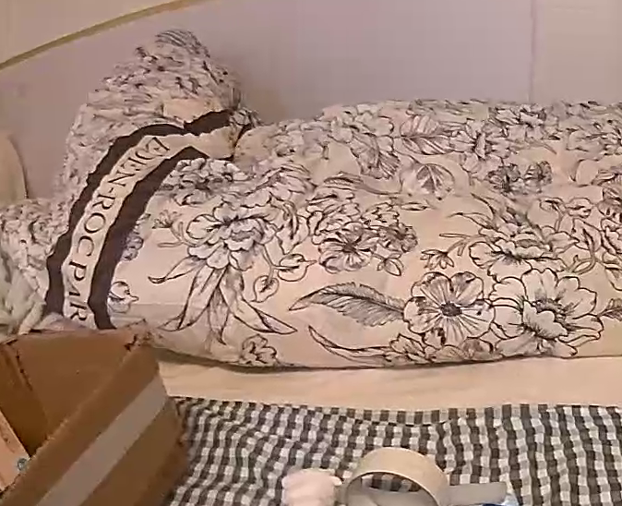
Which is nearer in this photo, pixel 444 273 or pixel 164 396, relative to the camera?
pixel 164 396

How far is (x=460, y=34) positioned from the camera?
123.2 cm

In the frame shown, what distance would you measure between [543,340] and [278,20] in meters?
1.092

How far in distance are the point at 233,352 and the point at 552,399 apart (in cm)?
39.0

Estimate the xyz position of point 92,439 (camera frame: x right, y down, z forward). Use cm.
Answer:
(-18.2, 13.8, 42.0)

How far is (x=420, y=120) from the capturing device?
2.916ft

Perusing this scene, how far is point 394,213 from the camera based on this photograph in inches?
28.81

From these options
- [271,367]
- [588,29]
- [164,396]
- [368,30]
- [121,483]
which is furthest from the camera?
[368,30]

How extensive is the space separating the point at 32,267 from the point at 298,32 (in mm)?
872

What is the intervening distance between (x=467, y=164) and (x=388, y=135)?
0.434 ft

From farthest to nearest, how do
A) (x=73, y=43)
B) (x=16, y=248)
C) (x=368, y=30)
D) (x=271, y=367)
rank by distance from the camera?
(x=73, y=43) → (x=368, y=30) → (x=16, y=248) → (x=271, y=367)

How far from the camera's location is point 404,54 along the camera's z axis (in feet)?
4.247

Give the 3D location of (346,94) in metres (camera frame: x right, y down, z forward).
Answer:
(0.073, -0.391, 1.373)

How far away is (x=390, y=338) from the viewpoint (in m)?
0.652

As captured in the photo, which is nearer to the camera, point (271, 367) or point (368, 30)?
point (271, 367)

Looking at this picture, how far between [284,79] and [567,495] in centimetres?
123.0

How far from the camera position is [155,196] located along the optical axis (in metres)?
0.787

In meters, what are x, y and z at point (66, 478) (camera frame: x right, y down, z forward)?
(-0.194, 0.156, 0.382)

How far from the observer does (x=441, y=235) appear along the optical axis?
0.695 meters

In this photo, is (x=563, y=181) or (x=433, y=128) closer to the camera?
(x=563, y=181)

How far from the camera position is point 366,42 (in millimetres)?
1316

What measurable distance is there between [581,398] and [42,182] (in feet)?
5.985

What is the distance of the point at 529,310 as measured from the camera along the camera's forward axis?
0.619 metres
